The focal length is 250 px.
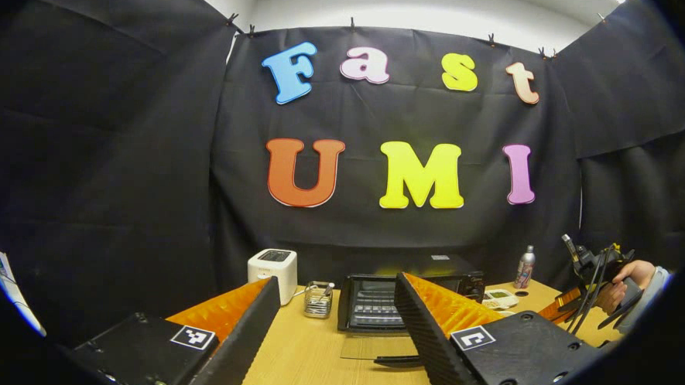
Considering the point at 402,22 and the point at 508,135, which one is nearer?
the point at 508,135

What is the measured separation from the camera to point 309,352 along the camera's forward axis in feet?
1.365

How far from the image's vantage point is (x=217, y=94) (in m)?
0.867

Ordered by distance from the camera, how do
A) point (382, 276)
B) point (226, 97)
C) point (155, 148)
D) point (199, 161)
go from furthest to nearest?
point (226, 97)
point (199, 161)
point (155, 148)
point (382, 276)

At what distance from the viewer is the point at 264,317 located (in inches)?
4.46

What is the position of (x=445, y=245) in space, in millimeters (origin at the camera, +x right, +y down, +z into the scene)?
(377, 228, 840)

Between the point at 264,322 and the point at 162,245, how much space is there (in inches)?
30.87

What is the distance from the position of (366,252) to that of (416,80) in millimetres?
843

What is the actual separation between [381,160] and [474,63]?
0.767 m

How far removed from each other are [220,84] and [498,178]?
1.255 metres

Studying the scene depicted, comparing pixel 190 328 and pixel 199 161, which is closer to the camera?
pixel 190 328

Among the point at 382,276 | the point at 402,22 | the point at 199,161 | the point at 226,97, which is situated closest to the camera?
the point at 382,276

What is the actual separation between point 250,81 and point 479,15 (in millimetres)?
1729

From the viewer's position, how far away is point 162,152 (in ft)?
2.165

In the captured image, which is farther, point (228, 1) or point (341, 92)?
point (228, 1)

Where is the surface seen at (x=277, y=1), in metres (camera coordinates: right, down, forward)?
(-0.592, -1.919, 1.507)

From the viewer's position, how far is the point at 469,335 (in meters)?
0.069

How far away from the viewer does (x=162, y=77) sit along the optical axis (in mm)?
612

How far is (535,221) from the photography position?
2.683 ft

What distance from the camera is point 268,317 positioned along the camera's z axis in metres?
0.120

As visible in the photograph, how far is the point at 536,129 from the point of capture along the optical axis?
816 millimetres

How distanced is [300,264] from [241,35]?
127.3 cm

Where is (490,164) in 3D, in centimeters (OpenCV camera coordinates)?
(60.5, -11.8, 87.6)
